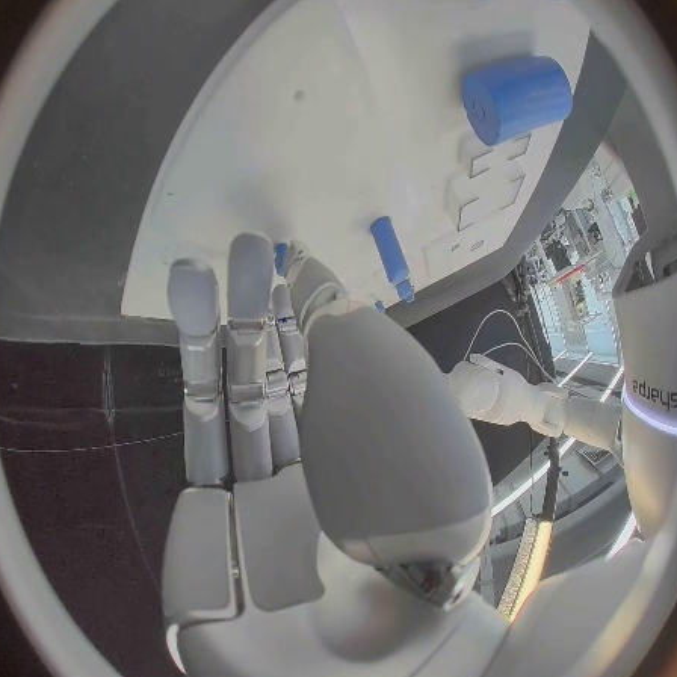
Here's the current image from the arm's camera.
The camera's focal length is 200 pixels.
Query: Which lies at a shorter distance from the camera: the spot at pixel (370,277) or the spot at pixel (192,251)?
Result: the spot at pixel (192,251)
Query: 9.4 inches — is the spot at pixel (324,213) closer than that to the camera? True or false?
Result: true
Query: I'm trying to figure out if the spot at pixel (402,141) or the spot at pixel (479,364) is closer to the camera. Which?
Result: the spot at pixel (402,141)
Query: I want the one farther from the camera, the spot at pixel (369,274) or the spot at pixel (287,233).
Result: the spot at pixel (369,274)
